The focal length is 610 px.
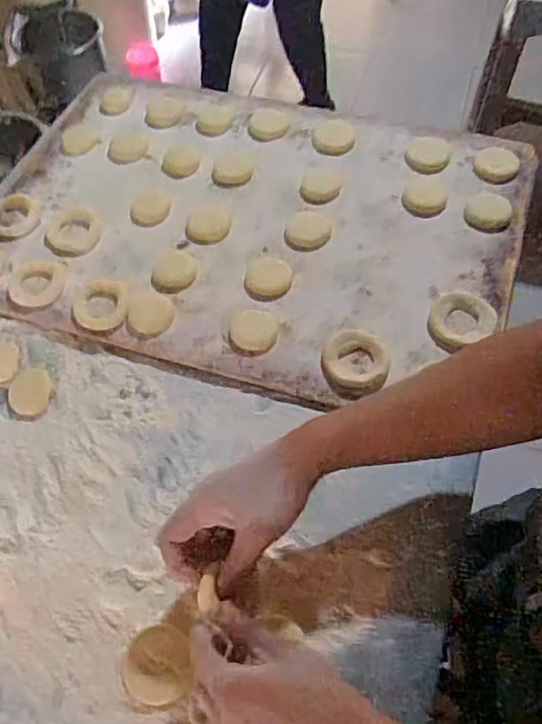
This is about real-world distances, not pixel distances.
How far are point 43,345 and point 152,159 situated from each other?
29.6 cm

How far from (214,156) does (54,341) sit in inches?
12.49

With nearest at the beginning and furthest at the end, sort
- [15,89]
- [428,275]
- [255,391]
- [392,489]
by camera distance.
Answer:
[392,489] < [255,391] < [428,275] < [15,89]

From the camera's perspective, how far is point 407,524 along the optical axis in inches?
20.78

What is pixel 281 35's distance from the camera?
233.1 cm

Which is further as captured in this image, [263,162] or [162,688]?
[263,162]

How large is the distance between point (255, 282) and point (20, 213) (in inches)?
11.94

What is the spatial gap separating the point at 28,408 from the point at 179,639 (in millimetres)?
276

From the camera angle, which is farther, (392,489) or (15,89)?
(15,89)

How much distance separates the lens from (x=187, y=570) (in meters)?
0.440

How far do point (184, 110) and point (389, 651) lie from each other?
0.714 meters

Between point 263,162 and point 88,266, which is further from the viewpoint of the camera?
point 263,162

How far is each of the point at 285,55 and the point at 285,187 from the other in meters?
1.996

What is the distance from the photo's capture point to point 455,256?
2.273 feet

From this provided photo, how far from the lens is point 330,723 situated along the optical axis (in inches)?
13.99

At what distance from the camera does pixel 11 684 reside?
46.3cm

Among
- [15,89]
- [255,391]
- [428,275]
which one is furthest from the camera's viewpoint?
[15,89]

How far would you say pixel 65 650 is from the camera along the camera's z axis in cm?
47.3

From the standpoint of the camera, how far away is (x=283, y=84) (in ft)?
8.601

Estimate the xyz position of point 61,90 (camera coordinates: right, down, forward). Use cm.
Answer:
(-62.9, -81.2, 184.9)

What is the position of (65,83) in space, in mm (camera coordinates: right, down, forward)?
(-621, -837, 1856)

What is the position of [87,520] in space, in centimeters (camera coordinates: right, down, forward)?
(-16.3, 14.0, 53.1)

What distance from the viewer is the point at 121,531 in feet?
1.729
